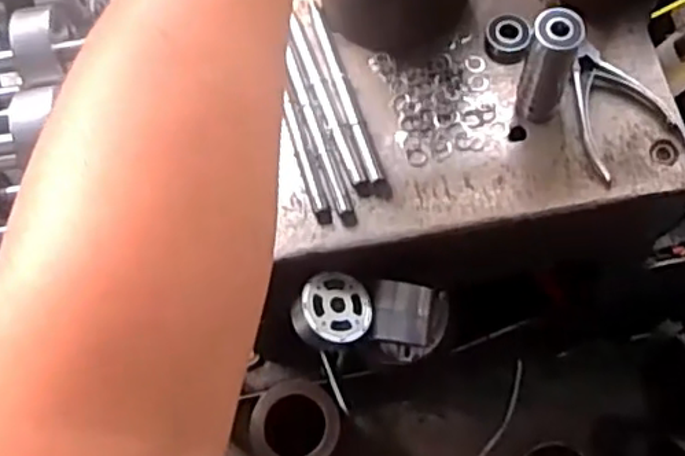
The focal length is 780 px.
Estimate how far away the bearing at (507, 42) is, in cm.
58.6
